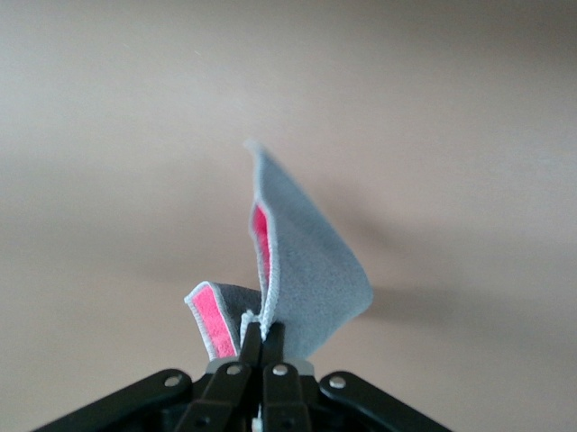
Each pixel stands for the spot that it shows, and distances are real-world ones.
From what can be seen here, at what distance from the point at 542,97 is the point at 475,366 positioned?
0.329m

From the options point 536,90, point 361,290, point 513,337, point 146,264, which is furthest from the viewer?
point 146,264

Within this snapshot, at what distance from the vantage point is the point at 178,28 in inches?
16.93

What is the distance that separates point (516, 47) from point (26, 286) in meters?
0.719

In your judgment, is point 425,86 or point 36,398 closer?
point 425,86

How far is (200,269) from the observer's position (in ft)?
1.550

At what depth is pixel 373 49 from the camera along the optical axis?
40.1 cm

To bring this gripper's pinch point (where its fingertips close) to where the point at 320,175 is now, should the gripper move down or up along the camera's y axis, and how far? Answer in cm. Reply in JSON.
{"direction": "up", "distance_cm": 11.1}

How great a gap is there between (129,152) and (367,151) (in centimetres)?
31.1

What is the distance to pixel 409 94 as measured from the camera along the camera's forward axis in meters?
0.402

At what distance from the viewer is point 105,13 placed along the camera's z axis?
441 millimetres

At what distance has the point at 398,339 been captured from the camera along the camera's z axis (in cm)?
44.6

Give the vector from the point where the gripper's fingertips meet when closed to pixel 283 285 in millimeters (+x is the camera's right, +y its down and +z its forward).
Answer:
(7, -28, 0)

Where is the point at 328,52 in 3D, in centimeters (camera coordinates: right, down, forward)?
(4.4, -19.4, 40.8)

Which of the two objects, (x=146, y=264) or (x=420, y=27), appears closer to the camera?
(x=420, y=27)

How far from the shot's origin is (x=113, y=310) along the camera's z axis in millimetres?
502

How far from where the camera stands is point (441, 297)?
430mm

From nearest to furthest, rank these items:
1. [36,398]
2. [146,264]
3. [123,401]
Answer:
1. [123,401]
2. [146,264]
3. [36,398]

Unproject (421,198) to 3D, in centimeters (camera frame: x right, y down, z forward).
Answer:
(15.6, -2.3, 41.6)

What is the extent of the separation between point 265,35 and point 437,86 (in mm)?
211

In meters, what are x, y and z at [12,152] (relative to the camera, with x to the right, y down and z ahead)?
(-0.395, -0.092, 0.489)

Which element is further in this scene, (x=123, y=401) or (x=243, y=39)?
(x=243, y=39)

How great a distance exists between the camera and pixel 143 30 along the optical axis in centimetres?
43.7

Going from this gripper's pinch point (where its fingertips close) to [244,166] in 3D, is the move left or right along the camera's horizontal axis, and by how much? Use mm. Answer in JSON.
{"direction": "left", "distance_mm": 48}

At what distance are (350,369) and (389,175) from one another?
0.850ft

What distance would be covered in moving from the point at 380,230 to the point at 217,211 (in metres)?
0.209

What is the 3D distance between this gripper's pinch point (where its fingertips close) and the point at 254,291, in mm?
68
